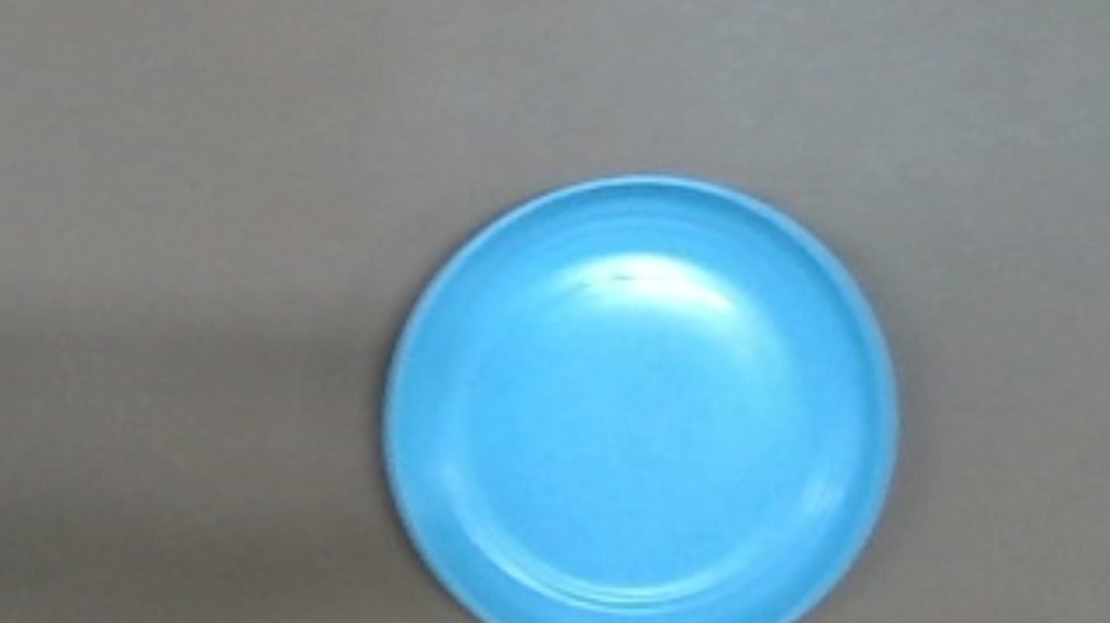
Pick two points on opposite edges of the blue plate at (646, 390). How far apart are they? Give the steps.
True size ≈ 20.0 cm
Edges: (386, 425), (898, 425)
Apparent size = 898 - 386 = 512 px
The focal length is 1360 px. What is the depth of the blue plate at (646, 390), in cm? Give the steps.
Distance = focal length × true size / apparent size = 1360 × 20.0 / 512 = 53.1 cm
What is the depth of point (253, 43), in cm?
53.8
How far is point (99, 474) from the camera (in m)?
0.566
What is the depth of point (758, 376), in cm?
54.5
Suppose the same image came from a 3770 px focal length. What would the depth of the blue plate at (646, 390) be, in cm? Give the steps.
Distance = focal length × true size / apparent size = 3770 × 20.0 / 512 = 147.3 cm
